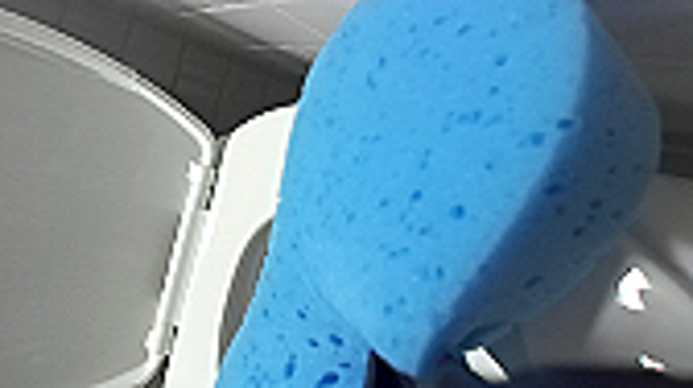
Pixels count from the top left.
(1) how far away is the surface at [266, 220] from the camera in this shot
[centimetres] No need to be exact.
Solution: 31 centimetres.
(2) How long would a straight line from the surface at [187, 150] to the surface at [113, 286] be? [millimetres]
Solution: 156 millimetres.
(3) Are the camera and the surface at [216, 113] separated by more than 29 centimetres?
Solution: Yes.
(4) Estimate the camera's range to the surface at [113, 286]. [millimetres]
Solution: 360 millimetres.
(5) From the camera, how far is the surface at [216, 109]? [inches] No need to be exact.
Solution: 26 inches.
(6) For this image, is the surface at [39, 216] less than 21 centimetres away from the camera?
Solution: No.
